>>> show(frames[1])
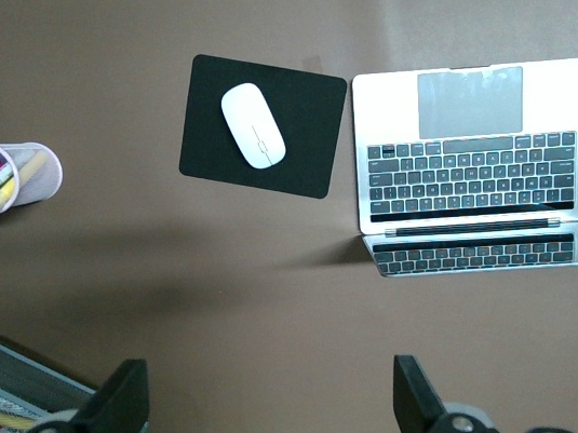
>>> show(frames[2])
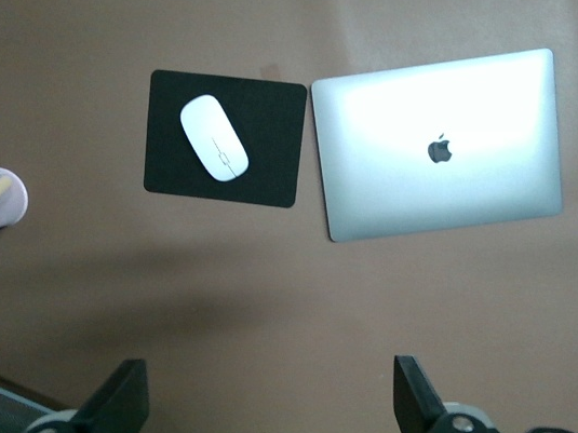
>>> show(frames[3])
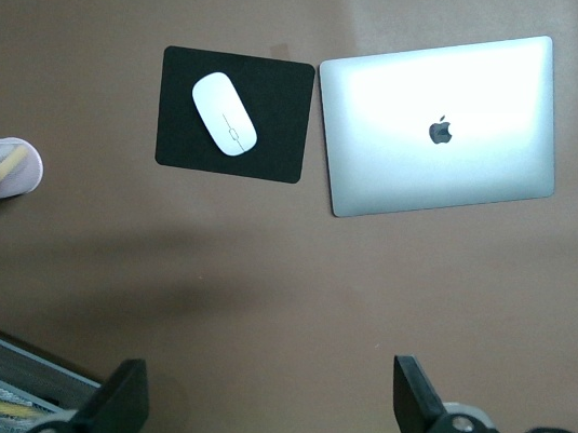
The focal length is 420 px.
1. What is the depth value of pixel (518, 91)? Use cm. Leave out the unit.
53.7
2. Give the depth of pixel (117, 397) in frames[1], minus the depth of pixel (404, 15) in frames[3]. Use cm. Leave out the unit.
-40.7
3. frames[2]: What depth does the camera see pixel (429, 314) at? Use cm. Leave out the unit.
56.7
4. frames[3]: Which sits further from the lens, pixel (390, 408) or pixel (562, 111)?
pixel (390, 408)
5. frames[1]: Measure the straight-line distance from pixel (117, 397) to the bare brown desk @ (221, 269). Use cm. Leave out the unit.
47.0
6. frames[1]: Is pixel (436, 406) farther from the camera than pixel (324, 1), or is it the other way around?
pixel (324, 1)
